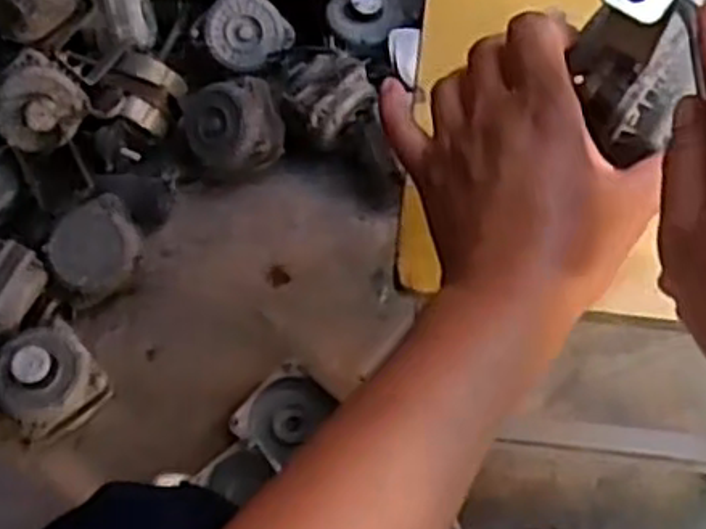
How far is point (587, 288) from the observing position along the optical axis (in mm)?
377

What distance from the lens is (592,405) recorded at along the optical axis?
89.2cm

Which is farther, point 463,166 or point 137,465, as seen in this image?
point 137,465

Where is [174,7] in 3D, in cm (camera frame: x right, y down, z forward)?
(-18.2, -26.3, 100.4)

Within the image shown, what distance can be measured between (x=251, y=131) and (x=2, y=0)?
24.7 cm

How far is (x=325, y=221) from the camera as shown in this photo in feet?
3.087

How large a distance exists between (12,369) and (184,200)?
23.5 centimetres

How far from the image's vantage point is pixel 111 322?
3.023ft

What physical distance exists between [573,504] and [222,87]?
19.32 inches

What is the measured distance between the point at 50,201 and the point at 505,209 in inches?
24.34

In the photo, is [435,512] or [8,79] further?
[8,79]

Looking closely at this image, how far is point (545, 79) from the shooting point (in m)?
0.392

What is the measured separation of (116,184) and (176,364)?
0.573ft

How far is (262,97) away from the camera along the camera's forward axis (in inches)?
35.96

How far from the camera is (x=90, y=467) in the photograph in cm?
88.3

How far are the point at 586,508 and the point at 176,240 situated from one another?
448mm

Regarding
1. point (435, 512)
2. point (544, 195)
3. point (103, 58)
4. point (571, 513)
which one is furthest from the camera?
point (103, 58)

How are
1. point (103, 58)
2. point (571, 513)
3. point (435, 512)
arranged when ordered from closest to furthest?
point (435, 512), point (571, 513), point (103, 58)

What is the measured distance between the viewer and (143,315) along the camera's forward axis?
3.035 feet

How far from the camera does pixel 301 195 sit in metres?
0.954

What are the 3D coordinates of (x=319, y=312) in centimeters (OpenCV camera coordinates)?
(-3.1, 4.4, 91.0)

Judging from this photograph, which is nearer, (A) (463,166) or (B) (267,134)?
(A) (463,166)

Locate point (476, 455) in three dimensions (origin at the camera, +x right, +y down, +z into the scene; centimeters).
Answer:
(4.3, 6.7, 34.6)
